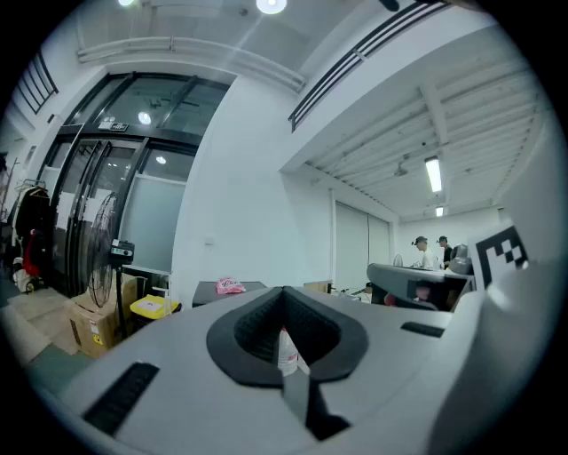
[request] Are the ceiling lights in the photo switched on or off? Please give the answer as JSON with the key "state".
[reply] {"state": "on"}
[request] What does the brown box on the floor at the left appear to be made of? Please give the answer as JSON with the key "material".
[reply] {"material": "cardboard"}
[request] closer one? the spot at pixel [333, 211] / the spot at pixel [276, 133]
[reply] spot at pixel [276, 133]
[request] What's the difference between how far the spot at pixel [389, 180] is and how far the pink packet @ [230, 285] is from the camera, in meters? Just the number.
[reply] 1.27
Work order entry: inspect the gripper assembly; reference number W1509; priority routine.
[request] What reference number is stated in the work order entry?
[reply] The reference number stated in the work order is W1509.
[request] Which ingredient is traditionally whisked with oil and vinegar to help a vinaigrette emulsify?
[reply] Mustard
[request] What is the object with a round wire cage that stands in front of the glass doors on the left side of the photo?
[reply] It is an electric fan on a stand.
